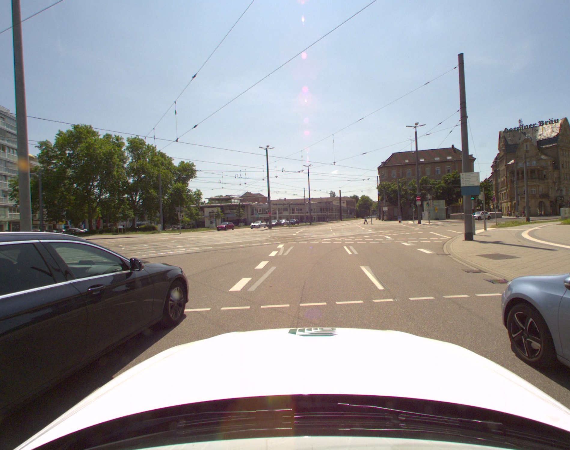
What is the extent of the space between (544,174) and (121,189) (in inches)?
3881

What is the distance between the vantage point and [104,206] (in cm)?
6723

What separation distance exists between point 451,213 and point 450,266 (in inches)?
3093

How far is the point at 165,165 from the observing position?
7283cm

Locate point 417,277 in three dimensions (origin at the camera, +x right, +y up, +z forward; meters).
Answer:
(3.42, -1.33, 7.26)

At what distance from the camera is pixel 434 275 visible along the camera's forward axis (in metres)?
7.30

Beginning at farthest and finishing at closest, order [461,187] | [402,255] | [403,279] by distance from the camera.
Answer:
[461,187] > [402,255] > [403,279]

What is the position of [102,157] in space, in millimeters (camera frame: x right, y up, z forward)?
(-30134, 11225, 51181)

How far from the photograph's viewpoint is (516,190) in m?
74.0

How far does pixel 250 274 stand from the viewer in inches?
331

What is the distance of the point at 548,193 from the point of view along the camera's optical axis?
68.3m

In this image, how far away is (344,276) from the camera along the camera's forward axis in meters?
7.55

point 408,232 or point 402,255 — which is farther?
point 408,232

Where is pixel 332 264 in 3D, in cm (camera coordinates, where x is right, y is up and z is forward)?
(161, -129, 958)

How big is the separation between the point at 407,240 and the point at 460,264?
8.20 meters

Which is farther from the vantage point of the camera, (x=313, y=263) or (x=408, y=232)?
(x=408, y=232)

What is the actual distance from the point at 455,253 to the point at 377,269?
4886mm

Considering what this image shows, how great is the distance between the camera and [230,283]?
290 inches

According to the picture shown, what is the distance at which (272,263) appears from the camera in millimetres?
10232

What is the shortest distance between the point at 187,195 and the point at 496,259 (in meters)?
69.1

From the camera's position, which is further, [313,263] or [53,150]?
[53,150]

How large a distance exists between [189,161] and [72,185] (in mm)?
25919

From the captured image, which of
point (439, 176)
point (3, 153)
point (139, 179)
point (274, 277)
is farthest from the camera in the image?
point (439, 176)
